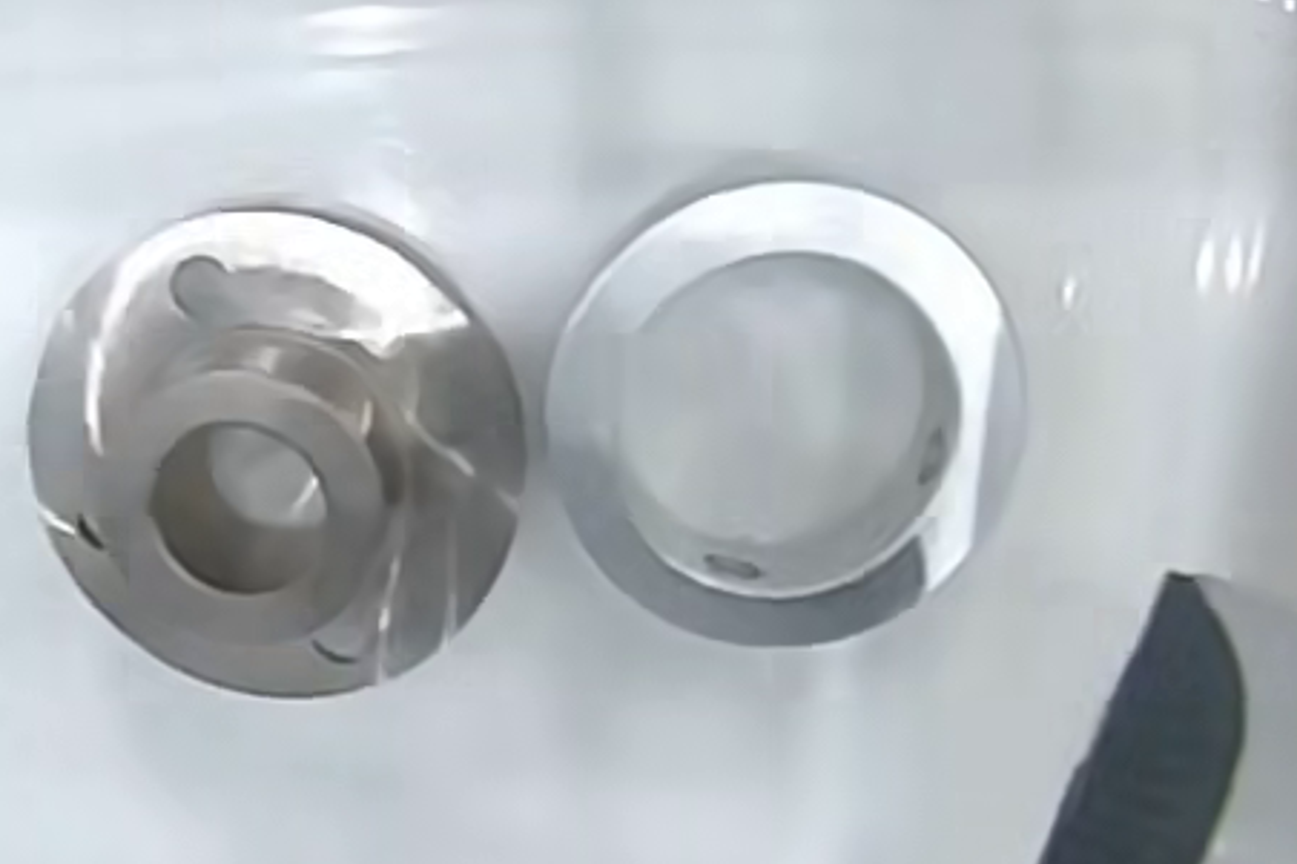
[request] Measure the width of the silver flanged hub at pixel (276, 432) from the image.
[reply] 6 centimetres.
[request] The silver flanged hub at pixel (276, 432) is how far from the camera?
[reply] 16 centimetres.
